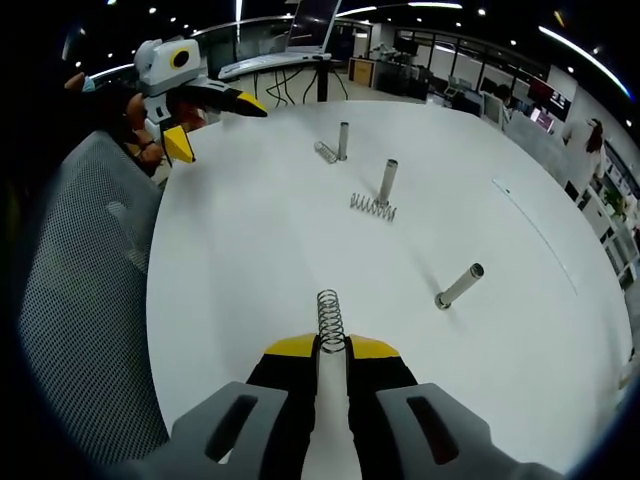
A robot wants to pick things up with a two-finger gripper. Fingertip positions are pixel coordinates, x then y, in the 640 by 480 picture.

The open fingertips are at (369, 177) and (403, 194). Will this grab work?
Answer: Yes

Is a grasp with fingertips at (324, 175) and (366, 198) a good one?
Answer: No

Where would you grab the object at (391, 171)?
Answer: [[366, 176], [406, 195]]

